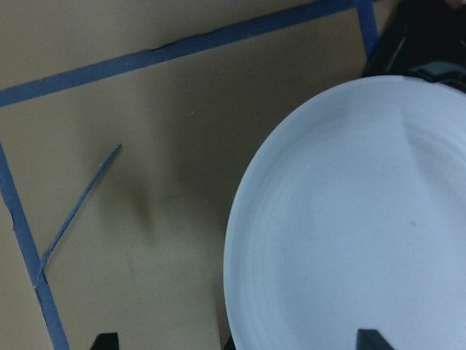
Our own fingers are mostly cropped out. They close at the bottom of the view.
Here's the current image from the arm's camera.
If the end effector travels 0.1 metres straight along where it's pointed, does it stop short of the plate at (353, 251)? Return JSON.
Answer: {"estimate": false}
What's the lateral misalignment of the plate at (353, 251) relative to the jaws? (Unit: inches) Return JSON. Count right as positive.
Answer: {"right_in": 2.8}
